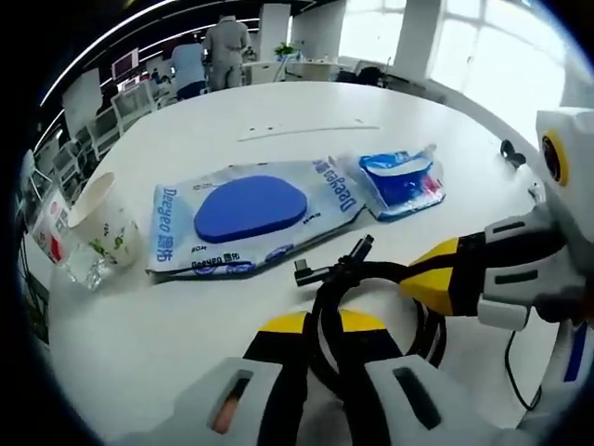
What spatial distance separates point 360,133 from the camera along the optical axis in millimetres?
342

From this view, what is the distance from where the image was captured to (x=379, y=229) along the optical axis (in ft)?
0.631

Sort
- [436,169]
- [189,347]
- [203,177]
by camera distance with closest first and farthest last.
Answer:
[189,347]
[203,177]
[436,169]

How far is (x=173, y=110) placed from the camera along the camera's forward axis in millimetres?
469

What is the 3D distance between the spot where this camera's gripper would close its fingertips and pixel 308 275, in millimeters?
21

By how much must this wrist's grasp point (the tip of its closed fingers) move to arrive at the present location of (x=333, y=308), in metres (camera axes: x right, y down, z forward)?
(0.015, 0.005, 0.008)

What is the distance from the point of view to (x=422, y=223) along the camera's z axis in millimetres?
205

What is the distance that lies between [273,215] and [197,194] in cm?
9.5

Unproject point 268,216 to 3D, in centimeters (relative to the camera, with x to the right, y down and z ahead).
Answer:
(-4.2, -1.2, 17.3)

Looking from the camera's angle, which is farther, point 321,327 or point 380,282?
point 380,282

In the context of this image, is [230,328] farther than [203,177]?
No

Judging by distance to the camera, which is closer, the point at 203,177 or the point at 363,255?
the point at 363,255

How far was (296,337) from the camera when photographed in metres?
0.078

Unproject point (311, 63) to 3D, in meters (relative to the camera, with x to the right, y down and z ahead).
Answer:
(-0.071, -2.708, 2.369)

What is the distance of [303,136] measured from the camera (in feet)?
1.013

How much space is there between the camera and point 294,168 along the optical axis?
22.4cm

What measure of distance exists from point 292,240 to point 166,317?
130mm

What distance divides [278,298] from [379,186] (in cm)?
14.7

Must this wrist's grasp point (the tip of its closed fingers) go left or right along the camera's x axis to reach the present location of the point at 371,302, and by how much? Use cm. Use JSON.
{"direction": "right", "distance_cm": 4.7}

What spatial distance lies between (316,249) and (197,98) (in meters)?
0.787

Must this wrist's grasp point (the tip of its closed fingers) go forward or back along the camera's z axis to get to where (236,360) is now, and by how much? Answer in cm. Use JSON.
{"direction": "back", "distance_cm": 6.7}

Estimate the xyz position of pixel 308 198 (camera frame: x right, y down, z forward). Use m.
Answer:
(-0.007, -0.032, 0.199)

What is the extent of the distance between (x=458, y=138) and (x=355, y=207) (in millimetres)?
592

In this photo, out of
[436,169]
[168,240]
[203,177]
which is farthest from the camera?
[436,169]

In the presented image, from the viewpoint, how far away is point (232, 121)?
35.1 centimetres

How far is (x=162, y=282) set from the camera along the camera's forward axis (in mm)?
132

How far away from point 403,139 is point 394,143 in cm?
4.2
